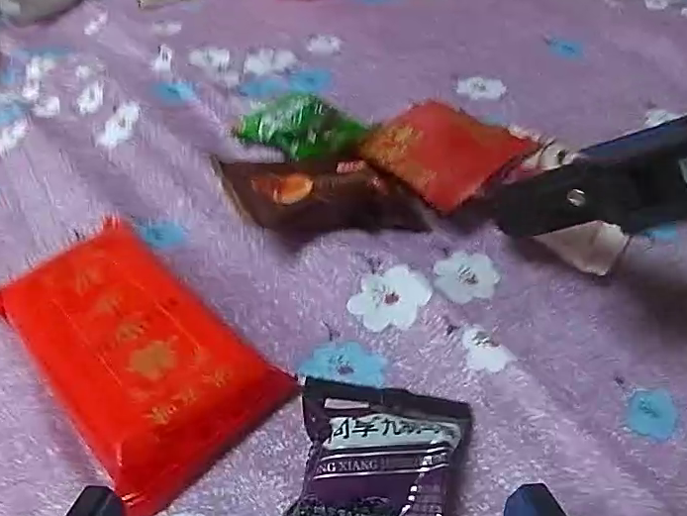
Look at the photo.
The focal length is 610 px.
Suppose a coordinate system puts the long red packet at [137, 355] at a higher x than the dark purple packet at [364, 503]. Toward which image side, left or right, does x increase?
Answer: left
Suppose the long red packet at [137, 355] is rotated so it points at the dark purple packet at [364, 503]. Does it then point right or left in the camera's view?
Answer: right
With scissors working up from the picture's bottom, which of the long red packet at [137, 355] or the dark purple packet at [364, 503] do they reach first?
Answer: the dark purple packet
